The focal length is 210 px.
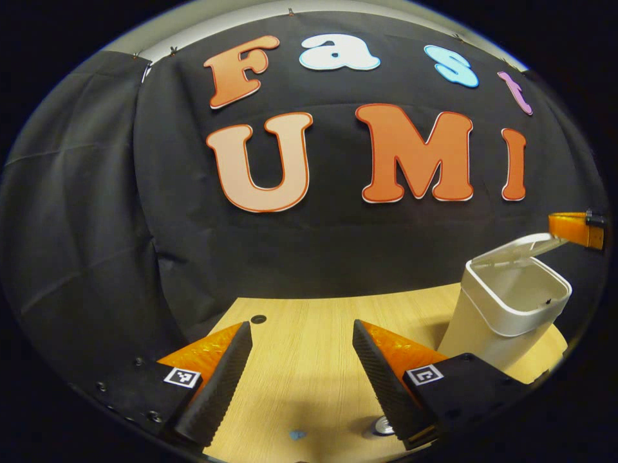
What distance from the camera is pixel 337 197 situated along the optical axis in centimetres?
48.9

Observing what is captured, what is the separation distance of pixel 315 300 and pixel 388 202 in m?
0.384

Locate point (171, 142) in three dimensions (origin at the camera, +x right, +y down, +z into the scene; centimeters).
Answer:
(-43.3, -32.7, 48.3)

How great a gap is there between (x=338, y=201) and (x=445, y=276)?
0.445 meters

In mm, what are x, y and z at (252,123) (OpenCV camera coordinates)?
(-147, -331, 460)

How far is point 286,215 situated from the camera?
523 mm

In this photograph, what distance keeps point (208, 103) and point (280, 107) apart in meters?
0.259

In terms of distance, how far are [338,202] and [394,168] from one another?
17.1 cm

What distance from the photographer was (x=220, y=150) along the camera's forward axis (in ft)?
1.629

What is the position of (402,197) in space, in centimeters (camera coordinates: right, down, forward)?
(23.1, -9.5, 46.2)

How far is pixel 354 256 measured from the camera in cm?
54.2

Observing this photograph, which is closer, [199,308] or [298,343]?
[298,343]

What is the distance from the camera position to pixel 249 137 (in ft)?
1.548

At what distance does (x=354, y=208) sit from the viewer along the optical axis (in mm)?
493

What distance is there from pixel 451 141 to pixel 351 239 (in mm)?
414

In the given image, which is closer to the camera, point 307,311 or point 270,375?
point 270,375

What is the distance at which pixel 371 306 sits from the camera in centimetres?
53.0

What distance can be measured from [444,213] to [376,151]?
261mm

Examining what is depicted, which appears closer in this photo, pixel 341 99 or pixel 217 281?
pixel 341 99

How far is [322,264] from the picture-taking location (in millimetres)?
562

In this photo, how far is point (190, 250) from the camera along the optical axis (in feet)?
1.853
